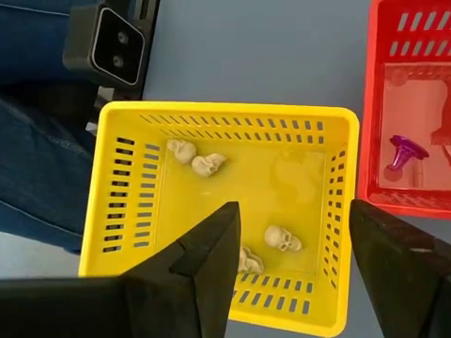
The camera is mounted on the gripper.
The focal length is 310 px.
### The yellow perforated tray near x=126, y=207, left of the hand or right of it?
left

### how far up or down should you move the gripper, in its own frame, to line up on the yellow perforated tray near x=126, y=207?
down: 3.9 cm

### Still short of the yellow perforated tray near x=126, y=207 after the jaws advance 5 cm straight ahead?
yes

